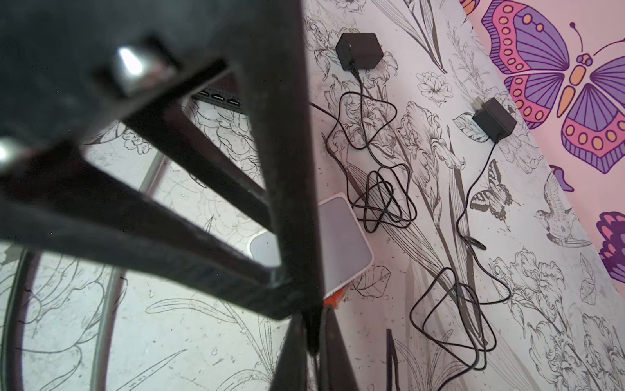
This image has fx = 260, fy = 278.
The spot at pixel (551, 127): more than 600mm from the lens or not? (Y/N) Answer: N
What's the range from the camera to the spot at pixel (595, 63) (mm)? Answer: 364mm
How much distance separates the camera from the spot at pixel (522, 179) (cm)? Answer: 39.3cm
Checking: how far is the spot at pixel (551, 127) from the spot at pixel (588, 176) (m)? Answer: 0.084m
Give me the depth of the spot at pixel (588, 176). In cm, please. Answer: 40.2cm
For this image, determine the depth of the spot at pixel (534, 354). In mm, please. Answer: 314mm
